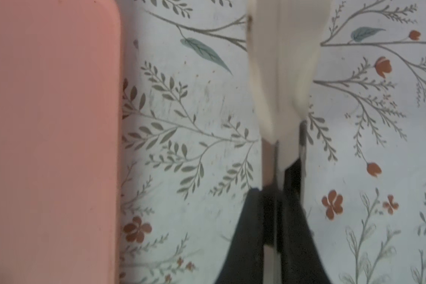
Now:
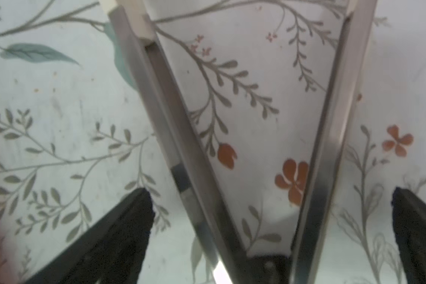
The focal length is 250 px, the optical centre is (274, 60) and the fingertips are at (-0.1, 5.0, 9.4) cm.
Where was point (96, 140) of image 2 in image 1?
[224, 127]
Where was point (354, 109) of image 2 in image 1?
[375, 177]
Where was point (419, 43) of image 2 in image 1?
[417, 156]
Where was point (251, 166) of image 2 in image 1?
[312, 185]
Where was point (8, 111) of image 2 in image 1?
[172, 79]
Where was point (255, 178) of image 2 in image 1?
[312, 192]
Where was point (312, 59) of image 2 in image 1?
[364, 139]
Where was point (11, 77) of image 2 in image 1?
[182, 58]
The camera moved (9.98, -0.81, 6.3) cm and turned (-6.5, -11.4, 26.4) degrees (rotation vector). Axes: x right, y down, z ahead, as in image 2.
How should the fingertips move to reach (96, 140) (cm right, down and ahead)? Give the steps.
Match in image 1: (224, 127)
Lens distortion: small
Corrected for the turn = (224, 127) rotated by (6.5, 11.4, -26.4) degrees = (301, 101)
Shift in x = 301 - 96 = 205 px
Pixels from centre = 301 - 274 = 27 px
Depth = (focal length × move right - pixels from centre × move ahead) / shift = (250 × 9.98 - 27 × 6.3) / 205 = (2495 - 170.1) / 205 = 2324.9 / 205 = 11.3 cm
Right of the camera ≈ -8.0 cm
Down from the camera ≈ 3.4 cm
From the fingertips = (right, down, depth) - fingertips = (-8.0, 3.4, 11.3) - (-0.1, 5.0, 9.4) = (-7.9, -1.6, 1.9) cm
If I closed now, would that point be between the fingertips? no
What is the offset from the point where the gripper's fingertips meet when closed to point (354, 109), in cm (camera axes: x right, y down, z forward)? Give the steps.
Match in image 1: (375, 177)
Lens distortion: small
Corrected for the turn = (375, 177) rotated by (6.5, 11.4, -26.4) degrees = (473, 84)
Shift in x = 473 - 354 = 119 px
Pixels from centre = 473 - 274 = 199 px
Depth = (focal length × move right - pixels from centre × move ahead) / shift = (250 × 9.98 - 199 × 6.3) / 119 = (2495 - 1253.7) / 119 = 1241.3 / 119 = 10.4 cm
Right of the camera ≈ 3.4 cm
Down from the camera ≈ 1.9 cm
From the fingertips = (right, down, depth) - fingertips = (3.4, 1.9, 10.4) - (-0.1, 5.0, 9.4) = (3.5, -3.1, 1.0) cm
If I closed now, would that point be between the fingertips? no
